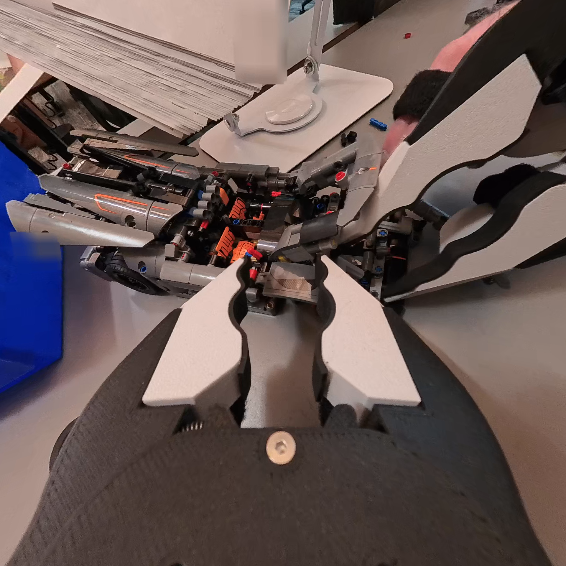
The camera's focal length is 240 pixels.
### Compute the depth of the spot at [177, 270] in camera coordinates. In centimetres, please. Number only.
16.7

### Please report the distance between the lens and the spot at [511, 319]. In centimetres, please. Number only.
15.0

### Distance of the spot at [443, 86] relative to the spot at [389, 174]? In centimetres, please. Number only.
3.6

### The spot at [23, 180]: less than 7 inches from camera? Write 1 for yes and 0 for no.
0

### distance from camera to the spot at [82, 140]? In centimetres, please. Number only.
18.4

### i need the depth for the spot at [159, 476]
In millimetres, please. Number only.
45

